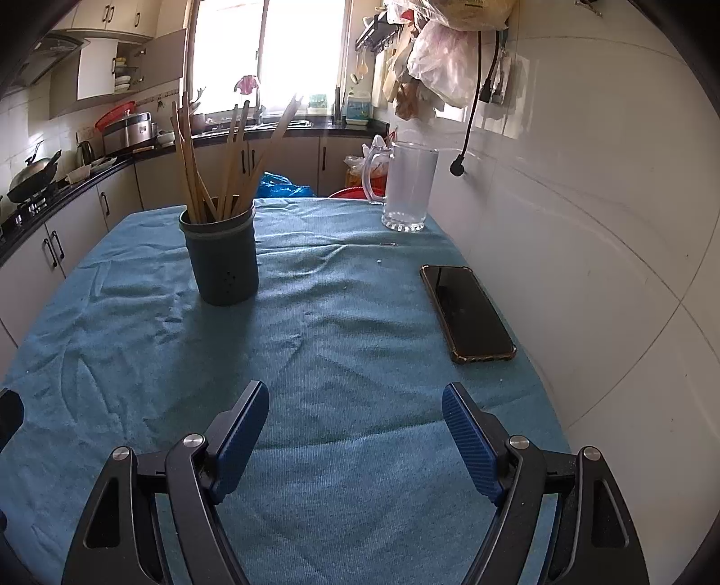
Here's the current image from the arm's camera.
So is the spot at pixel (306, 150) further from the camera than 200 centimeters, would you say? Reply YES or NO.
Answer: NO
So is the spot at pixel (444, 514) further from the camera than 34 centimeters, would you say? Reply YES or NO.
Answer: NO
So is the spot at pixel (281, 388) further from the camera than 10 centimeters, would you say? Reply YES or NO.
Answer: YES
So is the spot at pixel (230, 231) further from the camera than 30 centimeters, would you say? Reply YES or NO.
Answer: NO
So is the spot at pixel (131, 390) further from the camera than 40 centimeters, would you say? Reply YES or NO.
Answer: NO
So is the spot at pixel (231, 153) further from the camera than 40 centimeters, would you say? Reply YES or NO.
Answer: NO
